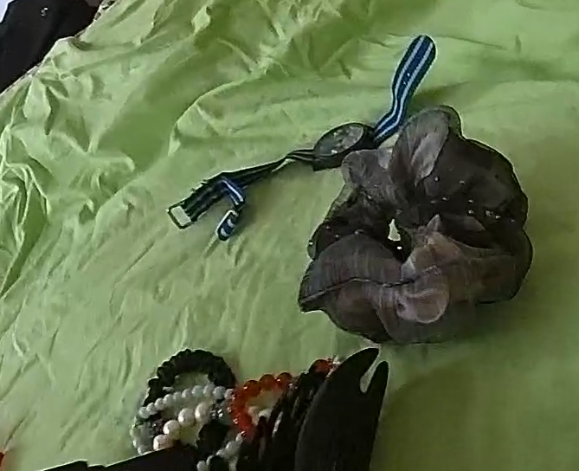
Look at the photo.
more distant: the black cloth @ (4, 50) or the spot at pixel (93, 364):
The black cloth @ (4, 50)
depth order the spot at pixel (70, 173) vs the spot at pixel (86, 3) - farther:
The spot at pixel (86, 3)
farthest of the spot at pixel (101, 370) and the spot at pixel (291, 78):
The spot at pixel (291, 78)
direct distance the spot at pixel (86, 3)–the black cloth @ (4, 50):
0.13 m
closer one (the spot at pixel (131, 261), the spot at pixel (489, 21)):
The spot at pixel (489, 21)
